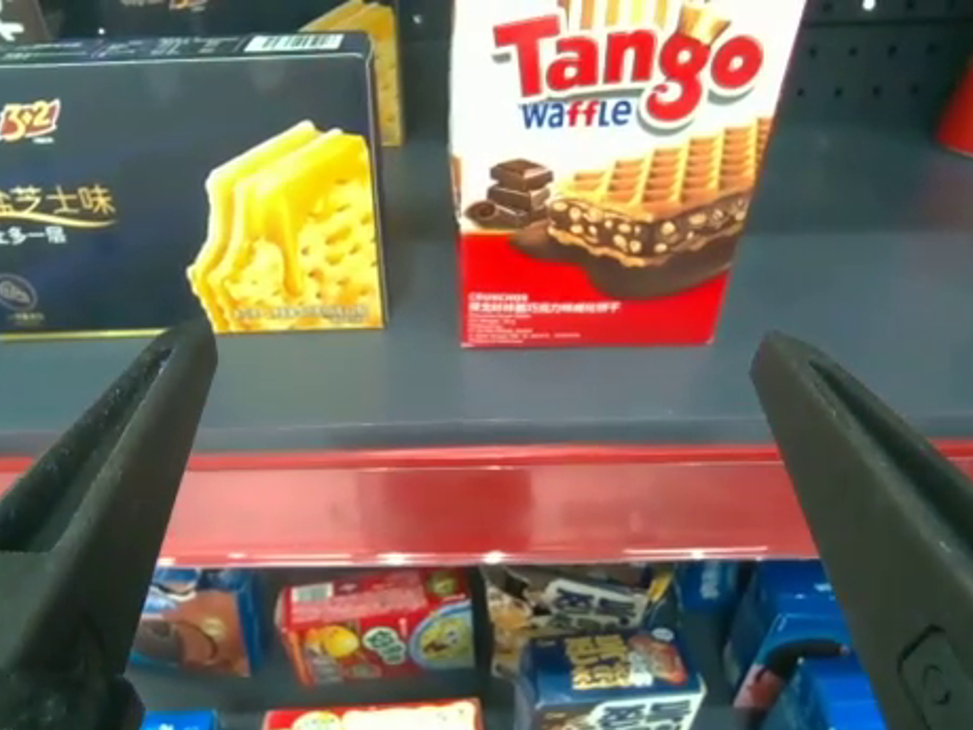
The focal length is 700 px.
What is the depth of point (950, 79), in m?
0.443
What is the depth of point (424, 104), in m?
0.423
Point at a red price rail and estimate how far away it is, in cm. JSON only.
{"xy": [451, 487], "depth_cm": 23.0}
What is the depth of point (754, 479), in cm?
23.0
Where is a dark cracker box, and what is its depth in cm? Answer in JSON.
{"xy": [134, 191], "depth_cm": 24.5}
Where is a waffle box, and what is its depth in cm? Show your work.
Location: (620, 159)
Endpoints: (453, 173), (760, 173)
Size in the image = 760 − 453 = 307 px
Real size ≈ 10.0 cm
Distance from the camera = focal length × real size ÷ size in the image = 700 × 10.0 ÷ 307 = 22.8 cm
